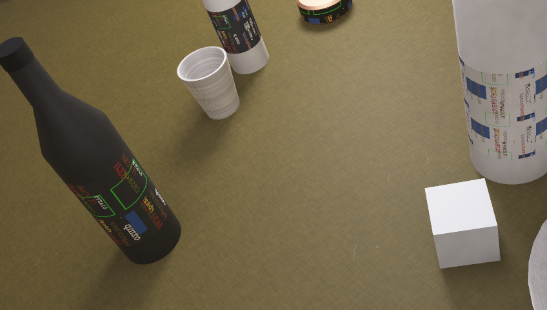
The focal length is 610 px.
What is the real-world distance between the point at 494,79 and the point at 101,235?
514 mm

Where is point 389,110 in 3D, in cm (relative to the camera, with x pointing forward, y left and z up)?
(78.2, -15.0, 5.8)

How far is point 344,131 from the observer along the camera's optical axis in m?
0.781

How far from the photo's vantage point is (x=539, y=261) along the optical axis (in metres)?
0.562

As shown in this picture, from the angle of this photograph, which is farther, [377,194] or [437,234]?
[377,194]

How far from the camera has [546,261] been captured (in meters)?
0.561

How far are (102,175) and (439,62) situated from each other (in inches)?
18.21

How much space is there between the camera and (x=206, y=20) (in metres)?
1.077

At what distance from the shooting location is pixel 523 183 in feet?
2.115

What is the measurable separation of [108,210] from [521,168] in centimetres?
43.8

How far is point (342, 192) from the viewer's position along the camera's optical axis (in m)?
0.713

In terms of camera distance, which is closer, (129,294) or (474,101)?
(474,101)

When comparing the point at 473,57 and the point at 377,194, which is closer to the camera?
the point at 473,57

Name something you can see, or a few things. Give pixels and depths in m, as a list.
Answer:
- cube (463, 223): 0.566 m
- bottle (94, 161): 0.614 m
- cup (213, 86): 0.824 m

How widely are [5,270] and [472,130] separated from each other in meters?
0.609

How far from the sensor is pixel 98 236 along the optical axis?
78.9 cm

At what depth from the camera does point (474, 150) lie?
2.141 feet

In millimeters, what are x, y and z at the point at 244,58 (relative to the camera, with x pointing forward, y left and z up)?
(909, 43, 144)
